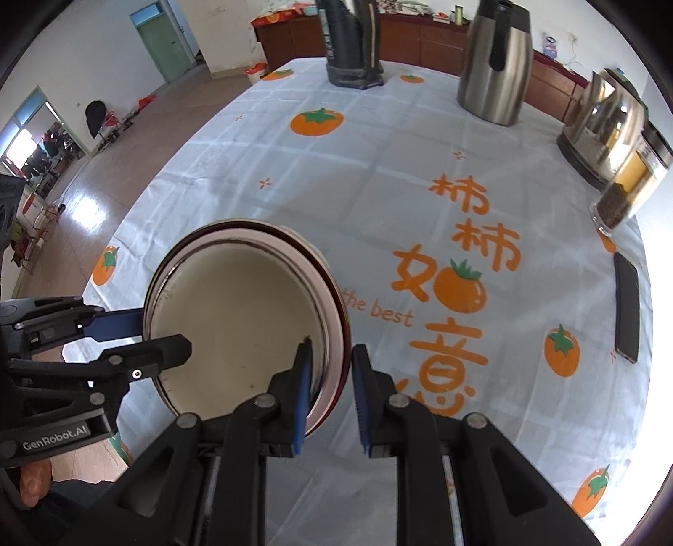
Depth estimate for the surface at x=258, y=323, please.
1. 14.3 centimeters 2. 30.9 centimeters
1.
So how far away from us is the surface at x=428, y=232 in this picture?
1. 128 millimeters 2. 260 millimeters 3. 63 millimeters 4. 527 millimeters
2.
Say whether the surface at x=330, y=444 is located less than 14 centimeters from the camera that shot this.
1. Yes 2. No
2.
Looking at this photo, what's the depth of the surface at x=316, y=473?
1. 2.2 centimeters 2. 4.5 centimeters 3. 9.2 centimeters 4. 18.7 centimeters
4.
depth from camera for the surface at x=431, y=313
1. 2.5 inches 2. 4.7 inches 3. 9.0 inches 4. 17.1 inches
3.
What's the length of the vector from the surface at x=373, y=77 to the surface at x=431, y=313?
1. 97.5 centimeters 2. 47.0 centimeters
2.
